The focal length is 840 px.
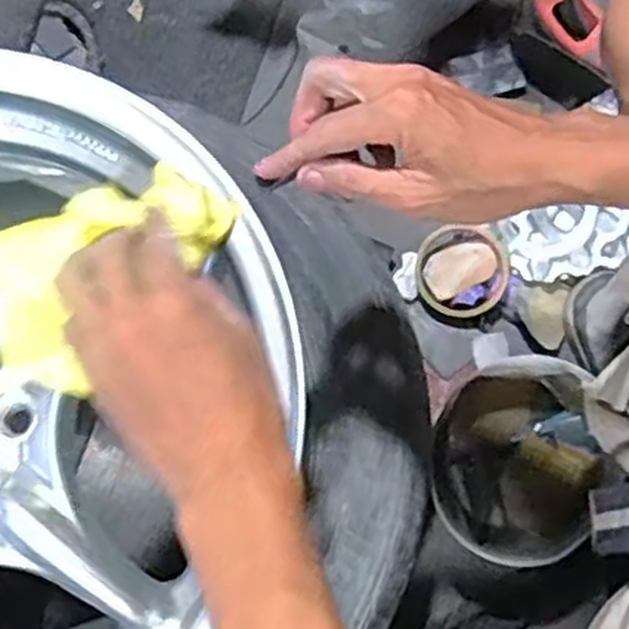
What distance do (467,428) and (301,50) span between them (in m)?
0.412

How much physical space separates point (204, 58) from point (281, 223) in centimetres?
30.3

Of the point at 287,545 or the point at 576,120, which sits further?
the point at 576,120

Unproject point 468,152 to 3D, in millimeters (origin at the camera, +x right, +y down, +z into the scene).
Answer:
(78, -81, 411)

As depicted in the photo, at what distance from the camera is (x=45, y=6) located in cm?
86.6

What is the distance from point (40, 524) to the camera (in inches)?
17.24

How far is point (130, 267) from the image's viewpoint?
0.418 m

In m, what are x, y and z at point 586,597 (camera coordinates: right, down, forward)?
(0.224, 0.229, 0.691)

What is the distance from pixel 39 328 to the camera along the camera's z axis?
17.59 inches

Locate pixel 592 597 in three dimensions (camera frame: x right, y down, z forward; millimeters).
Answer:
(229, 229, 693)

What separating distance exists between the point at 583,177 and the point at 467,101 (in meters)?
0.071

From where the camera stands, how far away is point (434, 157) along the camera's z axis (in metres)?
0.415

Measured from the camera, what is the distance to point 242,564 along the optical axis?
35.6cm

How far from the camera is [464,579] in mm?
721

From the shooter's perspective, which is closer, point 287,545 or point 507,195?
point 287,545

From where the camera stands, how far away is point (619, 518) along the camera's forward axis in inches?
18.87

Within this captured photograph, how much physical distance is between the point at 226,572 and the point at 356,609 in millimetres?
236

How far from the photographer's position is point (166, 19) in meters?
0.873

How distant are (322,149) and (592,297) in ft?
1.289

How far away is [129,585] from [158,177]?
0.215 meters
